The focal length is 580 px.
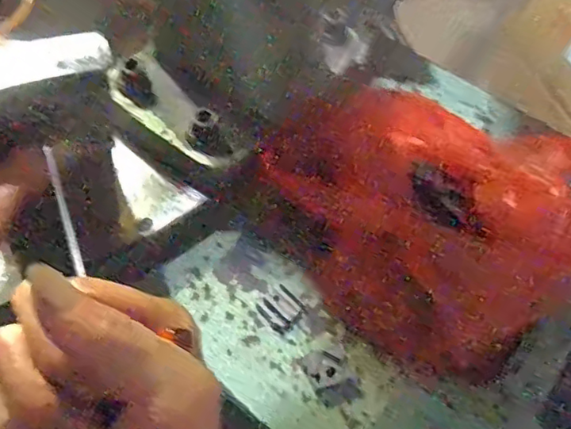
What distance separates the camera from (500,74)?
166.4cm

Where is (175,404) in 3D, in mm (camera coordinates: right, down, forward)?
(-37, 63, 187)

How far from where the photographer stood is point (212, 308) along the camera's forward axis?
370 mm

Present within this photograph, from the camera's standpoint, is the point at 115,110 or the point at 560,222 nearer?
the point at 115,110

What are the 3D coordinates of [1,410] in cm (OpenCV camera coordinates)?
(-10.7, 7.4, 20.3)

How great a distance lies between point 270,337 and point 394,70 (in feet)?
0.884

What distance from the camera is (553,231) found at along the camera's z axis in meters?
0.433

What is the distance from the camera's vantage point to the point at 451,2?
7.907 ft

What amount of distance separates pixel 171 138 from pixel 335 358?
175mm

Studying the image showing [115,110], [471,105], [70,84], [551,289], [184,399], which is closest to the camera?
[184,399]

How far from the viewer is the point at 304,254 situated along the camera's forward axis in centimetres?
40.6

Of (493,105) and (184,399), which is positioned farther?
(493,105)

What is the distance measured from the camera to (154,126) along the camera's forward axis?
38.0cm

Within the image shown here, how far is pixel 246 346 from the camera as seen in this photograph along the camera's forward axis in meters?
0.362

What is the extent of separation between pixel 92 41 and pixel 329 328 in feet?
0.751

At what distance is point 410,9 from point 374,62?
1945mm

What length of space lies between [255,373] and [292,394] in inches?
0.97

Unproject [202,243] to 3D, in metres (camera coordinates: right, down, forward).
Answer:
(-0.059, 0.021, 0.394)

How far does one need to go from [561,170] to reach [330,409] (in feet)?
0.805

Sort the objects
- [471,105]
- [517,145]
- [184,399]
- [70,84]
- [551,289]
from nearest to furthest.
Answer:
[184,399] < [70,84] < [551,289] < [517,145] < [471,105]

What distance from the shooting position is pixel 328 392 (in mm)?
357

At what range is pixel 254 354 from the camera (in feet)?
1.184

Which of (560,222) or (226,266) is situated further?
(560,222)
